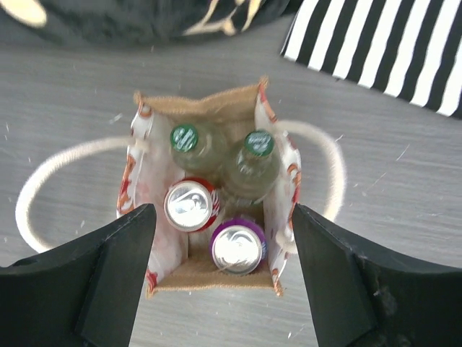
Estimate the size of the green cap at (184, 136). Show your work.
Real size ≈ 2.6 cm
Edge pixels: (184, 123), (184, 152)
Size in pixels = 152 - 123 = 29 px
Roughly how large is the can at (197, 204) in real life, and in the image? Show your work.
Real size ≈ 6.3 cm
Edge pixels: (164, 204), (219, 204)
Size in pixels = 219 - 164 = 55 px
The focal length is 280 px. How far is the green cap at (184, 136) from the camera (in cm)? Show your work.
Distance = focal length · real size / size in pixels = 280 · 2.6 / 29 = 25.1 cm
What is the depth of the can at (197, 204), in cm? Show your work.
Distance = focal length · real size / size in pixels = 280 · 6.3 / 55 = 32.1 cm
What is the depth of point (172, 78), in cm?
43.6
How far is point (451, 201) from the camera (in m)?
0.395
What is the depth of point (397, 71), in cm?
39.6
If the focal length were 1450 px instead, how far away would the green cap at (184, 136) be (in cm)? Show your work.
Distance = focal length · real size / size in pixels = 1450 · 2.6 / 29 = 130.0 cm
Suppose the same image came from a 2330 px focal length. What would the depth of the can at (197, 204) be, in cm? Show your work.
Distance = focal length · real size / size in pixels = 2330 · 6.3 / 55 = 266.9 cm
